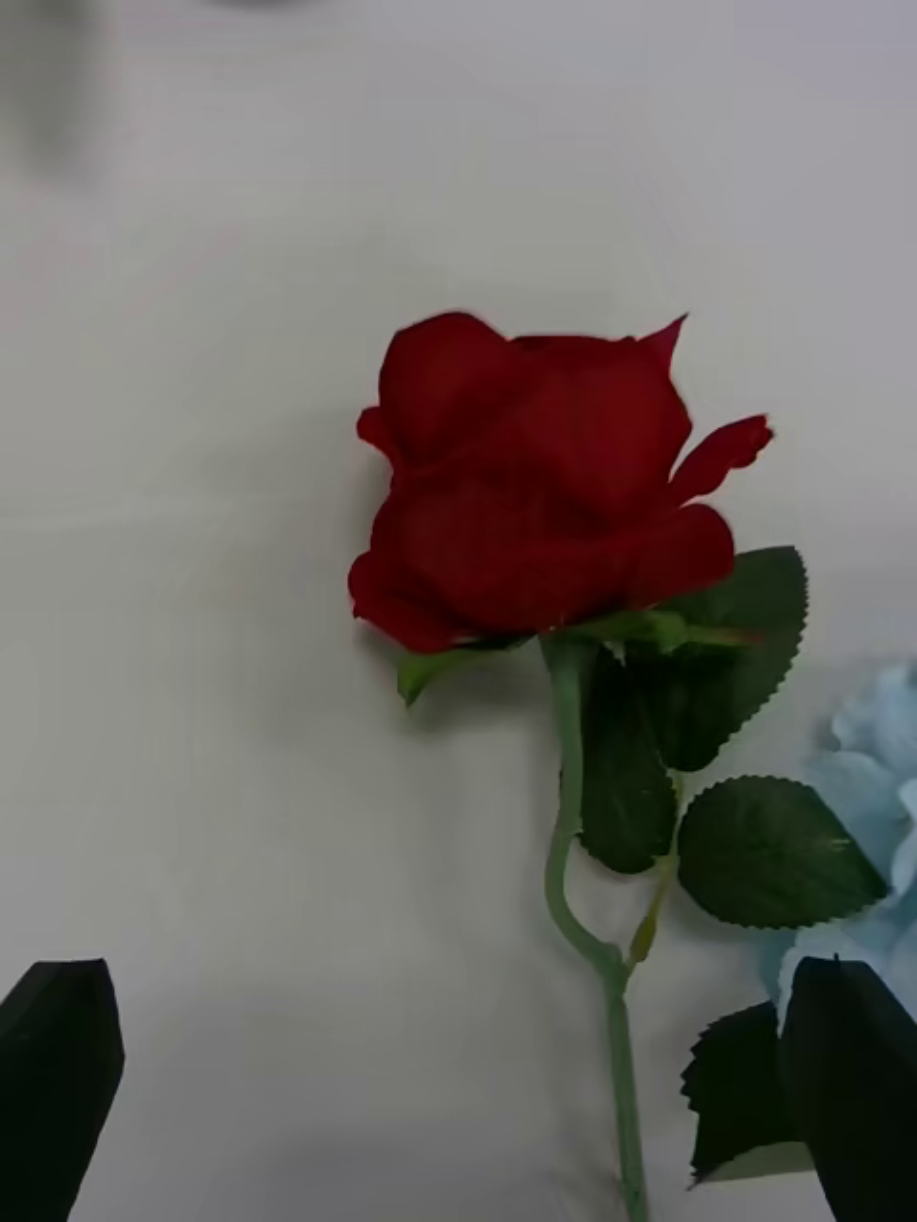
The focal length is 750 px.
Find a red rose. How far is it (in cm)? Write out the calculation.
Location: (530, 482)
Opposite edges: (556, 626), (566, 336)
Size in pixels = √((566 − 556)² + (626 − 336)²) = 290 px
Physical size ≈ 5.5 cm
Depth = focal length × physical size / size in pixels = 750 × 5.5 / 290 = 14.2 cm
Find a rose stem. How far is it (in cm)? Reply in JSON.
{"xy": [564, 663], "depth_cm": 18.8}
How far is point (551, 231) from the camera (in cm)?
20.8
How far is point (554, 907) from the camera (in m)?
0.192
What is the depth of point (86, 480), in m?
0.171
